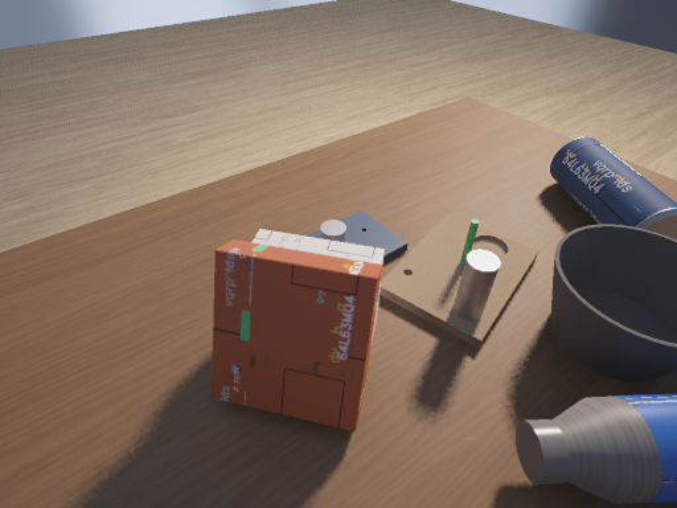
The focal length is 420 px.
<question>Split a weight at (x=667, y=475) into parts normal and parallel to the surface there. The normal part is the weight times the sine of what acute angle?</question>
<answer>approx. 37 deg</answer>
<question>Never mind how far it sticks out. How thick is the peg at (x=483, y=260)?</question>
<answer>approx. 2 centimetres</answer>
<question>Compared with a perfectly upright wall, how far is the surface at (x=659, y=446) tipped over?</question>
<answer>approx. 67 deg</answer>
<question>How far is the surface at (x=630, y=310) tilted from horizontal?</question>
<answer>approx. 0 deg</answer>
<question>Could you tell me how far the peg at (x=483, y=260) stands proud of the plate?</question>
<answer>approx. 5 centimetres</answer>
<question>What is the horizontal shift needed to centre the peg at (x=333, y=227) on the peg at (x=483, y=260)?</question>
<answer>approx. 12 centimetres</answer>
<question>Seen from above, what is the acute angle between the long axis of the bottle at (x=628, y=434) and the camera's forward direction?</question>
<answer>approx. 86 deg</answer>
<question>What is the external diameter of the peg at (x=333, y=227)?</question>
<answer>approx. 2 centimetres</answer>
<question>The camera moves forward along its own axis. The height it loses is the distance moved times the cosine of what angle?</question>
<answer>approx. 49 deg</answer>
